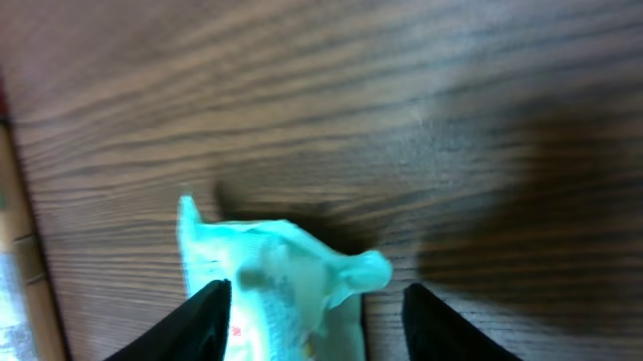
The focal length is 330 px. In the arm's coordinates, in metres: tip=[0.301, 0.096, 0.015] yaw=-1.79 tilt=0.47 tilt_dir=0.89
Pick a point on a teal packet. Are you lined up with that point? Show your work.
Teal packet: at (299, 282)
Going straight down, the gripper lands at: (338, 273)
Offset right in the picture ≈ -0.011 m
Offset up in the picture ≈ -0.002 m
Picture right, in the arm's axes = (cos(yaw), sin(yaw)) = (cos(-1.79), sin(-1.79)) = (-0.217, -0.976)
Picture up, in the arm's axes = (-sin(yaw), cos(yaw)) = (0.976, -0.217)
Move = offset right * picture right + offset up * picture up = -0.011 * (-0.217, -0.976) + (-0.002) * (0.976, -0.217) = (0.000, 0.011) m
Target = tip + move = (0.301, 0.096) + (0.000, 0.011) = (0.301, 0.107) m
Distance to move = sqrt(0.000^2 + 0.011^2) = 0.011 m
Lined up (within 0.02 m)? 0.011 < 0.02, so yes
